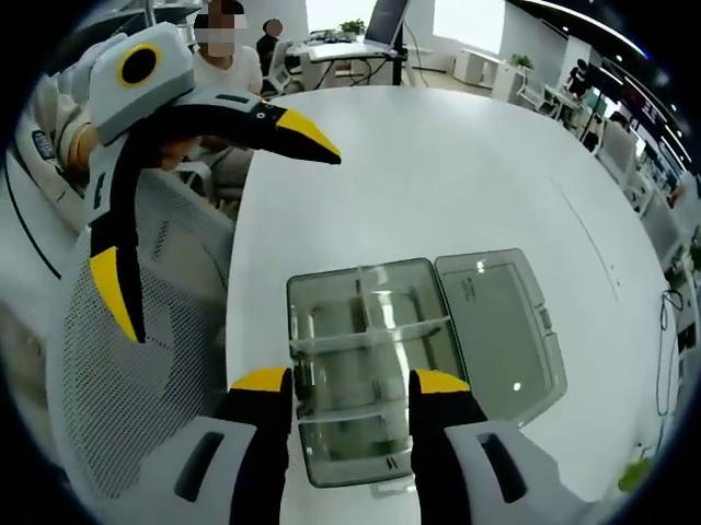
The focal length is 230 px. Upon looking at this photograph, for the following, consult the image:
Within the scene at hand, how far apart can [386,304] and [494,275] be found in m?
0.109

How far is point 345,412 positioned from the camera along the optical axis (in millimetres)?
162

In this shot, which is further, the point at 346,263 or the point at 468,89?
the point at 468,89

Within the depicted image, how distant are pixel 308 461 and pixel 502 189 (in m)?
0.416

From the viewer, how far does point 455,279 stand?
0.186 m

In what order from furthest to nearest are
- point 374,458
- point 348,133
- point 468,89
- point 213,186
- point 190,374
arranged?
point 468,89 > point 213,186 > point 348,133 > point 190,374 > point 374,458

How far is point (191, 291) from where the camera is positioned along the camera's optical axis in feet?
0.657

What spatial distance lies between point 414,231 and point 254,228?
0.189m

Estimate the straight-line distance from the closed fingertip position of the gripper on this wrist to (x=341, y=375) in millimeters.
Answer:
61

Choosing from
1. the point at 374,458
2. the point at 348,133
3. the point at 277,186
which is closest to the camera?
the point at 374,458

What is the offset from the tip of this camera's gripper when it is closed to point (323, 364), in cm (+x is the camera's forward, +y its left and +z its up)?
(5.8, 2.7, -2.1)

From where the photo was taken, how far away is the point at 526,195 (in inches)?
11.18

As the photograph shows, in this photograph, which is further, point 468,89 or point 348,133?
point 468,89

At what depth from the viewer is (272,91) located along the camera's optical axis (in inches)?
62.76

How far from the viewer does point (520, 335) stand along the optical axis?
0.160m

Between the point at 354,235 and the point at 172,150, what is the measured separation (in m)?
0.199

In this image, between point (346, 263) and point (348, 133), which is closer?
point (346, 263)

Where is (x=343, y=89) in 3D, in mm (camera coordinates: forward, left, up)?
(512, 22, 504)

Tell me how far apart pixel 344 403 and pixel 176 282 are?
19.7cm

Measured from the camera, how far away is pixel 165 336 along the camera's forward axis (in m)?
0.161

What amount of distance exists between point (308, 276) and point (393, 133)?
0.326 m

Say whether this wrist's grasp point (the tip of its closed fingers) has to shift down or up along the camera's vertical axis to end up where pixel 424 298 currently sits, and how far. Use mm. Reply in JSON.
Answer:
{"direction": "up", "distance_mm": 35}

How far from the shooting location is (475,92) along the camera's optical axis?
8.277ft

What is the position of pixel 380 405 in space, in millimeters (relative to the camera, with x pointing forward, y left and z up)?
(164, -24, -112)

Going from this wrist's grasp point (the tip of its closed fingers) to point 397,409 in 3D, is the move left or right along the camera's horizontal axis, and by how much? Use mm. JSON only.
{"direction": "right", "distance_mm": 34}

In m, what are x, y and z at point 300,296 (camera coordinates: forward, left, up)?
(0.184, 0.041, -0.024)

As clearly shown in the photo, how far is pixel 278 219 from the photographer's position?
26.7 cm
